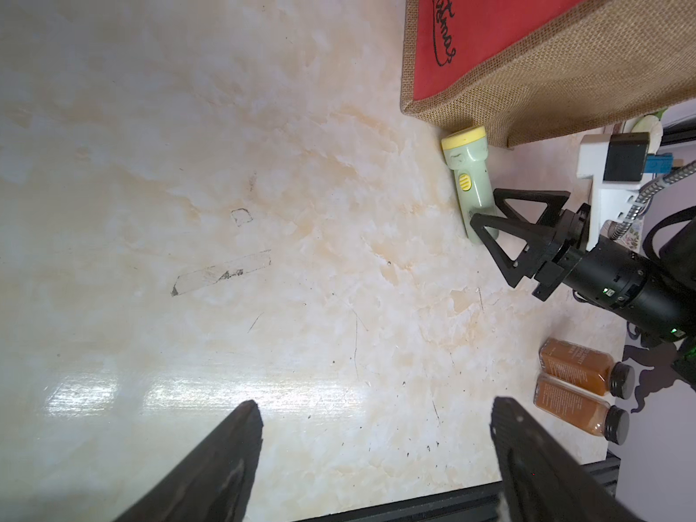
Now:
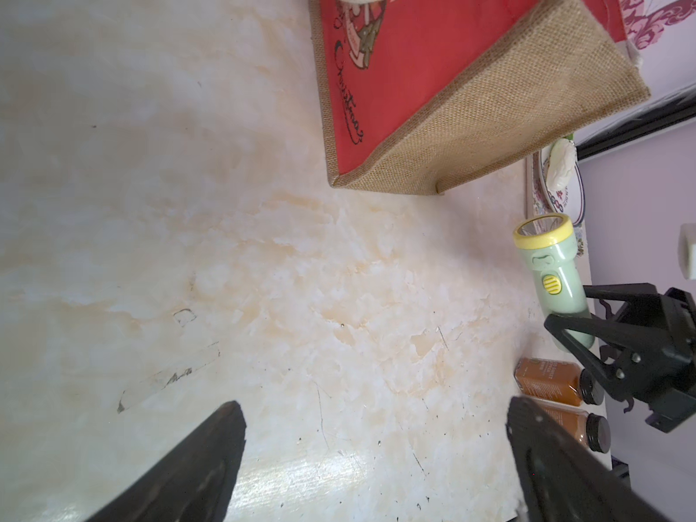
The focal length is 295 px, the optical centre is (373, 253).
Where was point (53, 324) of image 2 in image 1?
[117, 192]
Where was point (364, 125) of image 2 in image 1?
[459, 42]
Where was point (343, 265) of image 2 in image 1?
[400, 201]
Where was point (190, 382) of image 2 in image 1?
[240, 283]
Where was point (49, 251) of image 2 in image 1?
[116, 113]
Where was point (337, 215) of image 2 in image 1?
[403, 146]
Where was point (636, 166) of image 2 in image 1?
out of view
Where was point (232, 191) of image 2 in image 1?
[302, 92]
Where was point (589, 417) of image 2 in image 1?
[611, 409]
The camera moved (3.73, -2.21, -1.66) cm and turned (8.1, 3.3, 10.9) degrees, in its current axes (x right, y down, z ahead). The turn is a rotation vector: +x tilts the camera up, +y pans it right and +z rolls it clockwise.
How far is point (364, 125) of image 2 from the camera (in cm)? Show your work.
Match in image 1: (459, 42)
Lens distortion: small, but non-square pixels can throw off triangulation
Estimated depth ≈ 28.9 cm
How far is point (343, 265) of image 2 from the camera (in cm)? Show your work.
Match in image 1: (400, 201)
Lens distortion: small
With the camera's turn undone = (400, 201) rotated by (-8.1, -3.3, -10.9) degrees = (377, 241)
Parallax in x = 377 - 343 = 34 px
Pixels from centre = 377 - 373 = 4 px
Depth = (focal length × move right - pixels from centre × move ahead) / parallax = (295 × 3.73 - 4 × (-1.66)) / 34 = (1100.35 - (-6.64)) / 34 = 1106.99 / 34 = 32.6 cm
